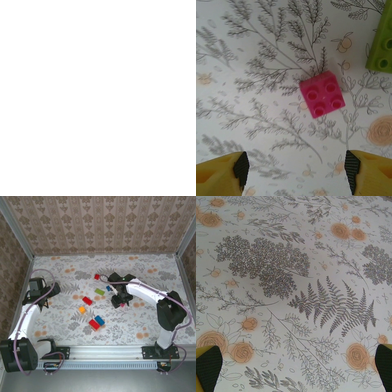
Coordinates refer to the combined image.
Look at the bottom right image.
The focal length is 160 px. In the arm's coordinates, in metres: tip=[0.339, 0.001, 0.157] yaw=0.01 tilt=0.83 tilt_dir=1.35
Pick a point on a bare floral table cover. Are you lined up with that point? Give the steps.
Bare floral table cover: at (285, 278)
Where the gripper would land if lowered vertically: (272, 352)
Error right in the image ≈ 0.016 m
Error up in the image ≈ 0.116 m
Image right, in the arm's axes = (cos(yaw), sin(yaw)) = (cos(0.01), sin(0.01)) = (1.000, 0.010)
Image up, in the arm's axes = (-sin(yaw), cos(yaw)) = (-0.010, 1.000)
Move = error right * image right + error up * image up = 0.016 * (1.000, 0.010) + 0.116 * (-0.010, 1.000) = (0.015, 0.116) m
Goal = tip + move = (0.339, 0.001) + (0.015, 0.116) = (0.354, 0.117) m
Length of the move = sqrt(0.015^2 + 0.116^2) = 0.117 m
Lined up (within 0.02 m)? 0.117 >= 0.02, so no
